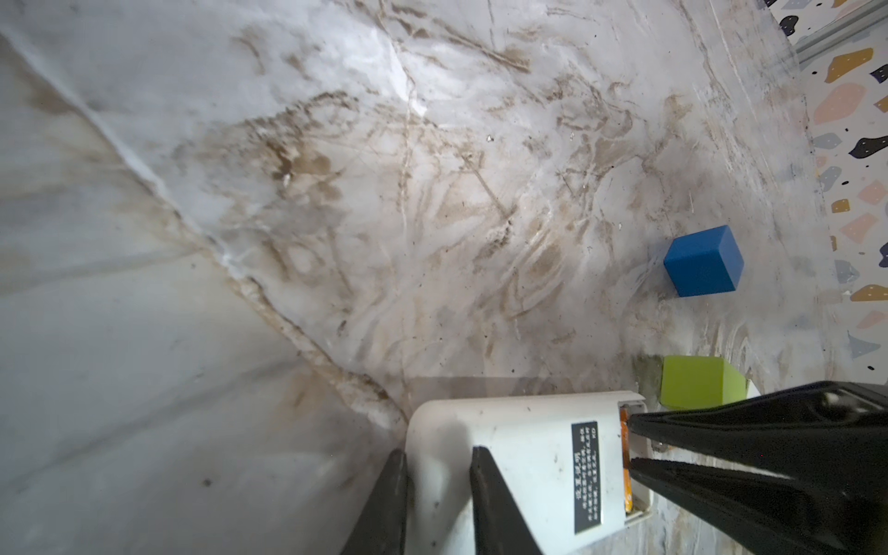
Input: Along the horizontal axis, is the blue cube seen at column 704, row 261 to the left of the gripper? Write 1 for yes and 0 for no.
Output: 0
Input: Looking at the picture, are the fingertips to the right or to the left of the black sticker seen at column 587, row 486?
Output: left
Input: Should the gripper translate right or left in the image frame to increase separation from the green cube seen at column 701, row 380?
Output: left
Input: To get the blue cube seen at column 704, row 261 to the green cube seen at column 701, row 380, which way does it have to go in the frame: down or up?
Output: down
